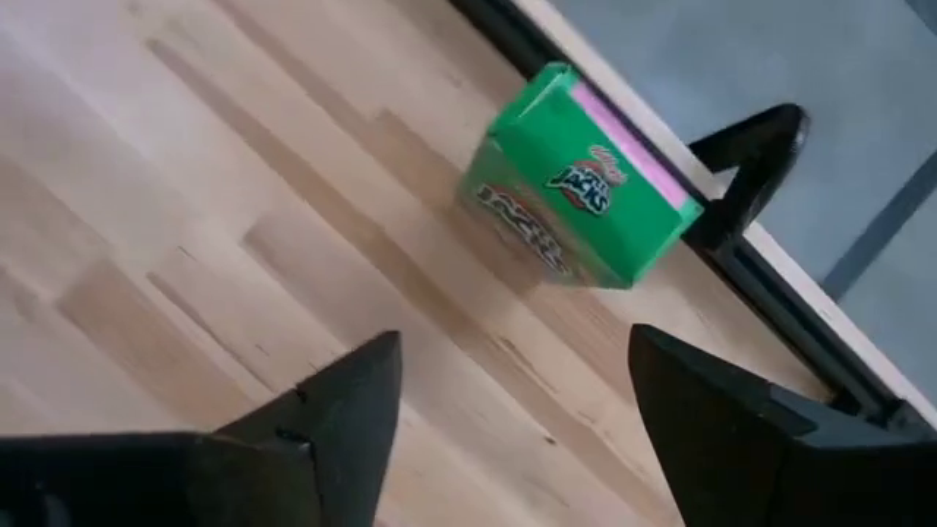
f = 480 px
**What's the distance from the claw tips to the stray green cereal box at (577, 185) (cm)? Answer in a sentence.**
From the fingertips, the distance to the stray green cereal box at (577, 185) comes to 7.0 centimetres.

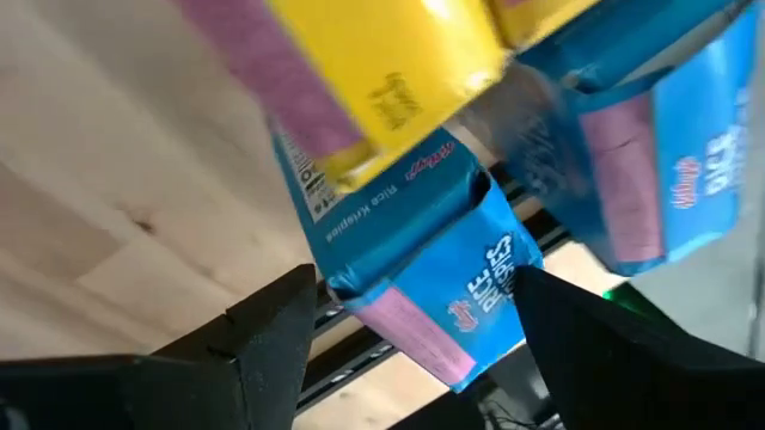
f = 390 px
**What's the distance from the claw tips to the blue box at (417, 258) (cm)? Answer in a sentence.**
From the fingertips, the distance to the blue box at (417, 258) comes to 2.1 centimetres.

